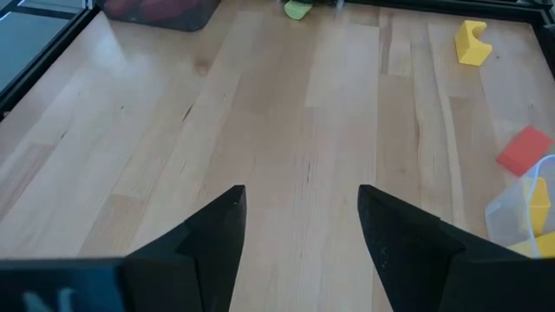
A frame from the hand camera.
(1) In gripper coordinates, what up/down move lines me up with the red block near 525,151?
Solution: The up/down move of the end effector in its own frame that lines it up with the red block near 525,151 is 2.1 inches down.
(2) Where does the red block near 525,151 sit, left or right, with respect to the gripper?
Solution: From the hand's current position, the red block near 525,151 is to the right.
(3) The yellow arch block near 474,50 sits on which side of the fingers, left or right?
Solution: For alignment with the yellow arch block near 474,50, the direction of travel is right.
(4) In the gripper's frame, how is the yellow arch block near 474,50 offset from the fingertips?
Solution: The fingertips will meet the yellow arch block near 474,50 after a gripper-frame move of 10.6 inches to the right, 2.3 inches up and 12.9 inches forward.
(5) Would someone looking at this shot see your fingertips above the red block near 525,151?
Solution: No.
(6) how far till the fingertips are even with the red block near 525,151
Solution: To be level with the red block near 525,151, the gripper must still advance 8.1 inches.
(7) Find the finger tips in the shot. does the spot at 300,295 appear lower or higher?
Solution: In the shot, the spot at 300,295 appears lower than the finger tips.
